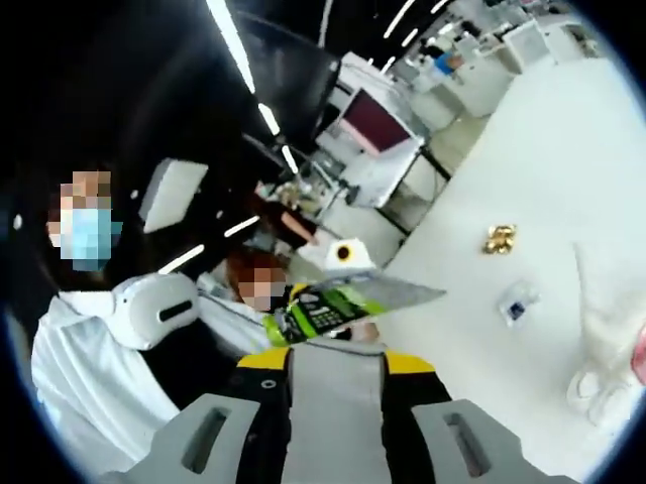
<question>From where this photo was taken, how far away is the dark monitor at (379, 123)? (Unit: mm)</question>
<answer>Roughly 590 mm.</answer>
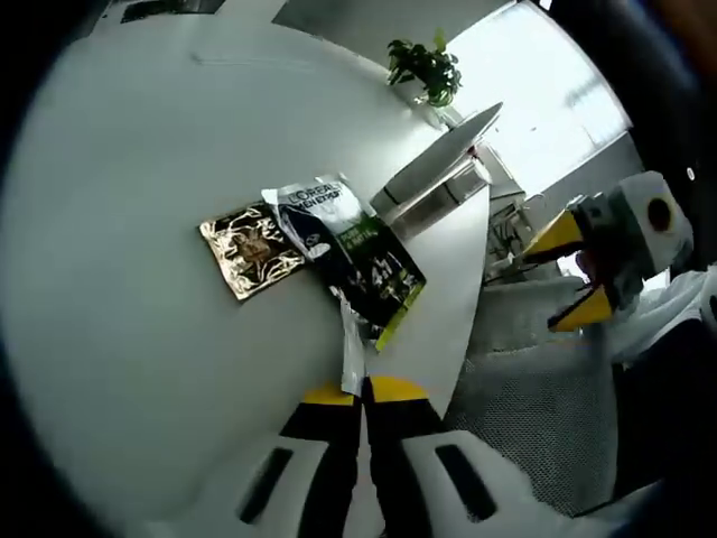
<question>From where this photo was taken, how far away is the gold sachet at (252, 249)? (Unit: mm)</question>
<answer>Roughly 151 mm.</answer>
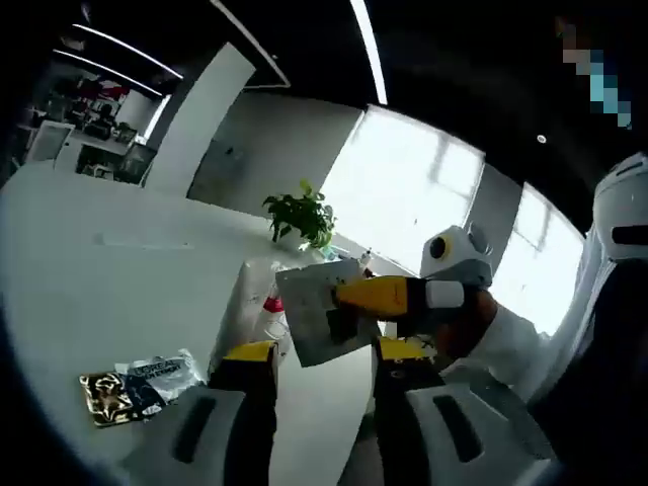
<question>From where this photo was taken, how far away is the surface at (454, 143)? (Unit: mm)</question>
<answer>Roughly 2228 mm.</answer>
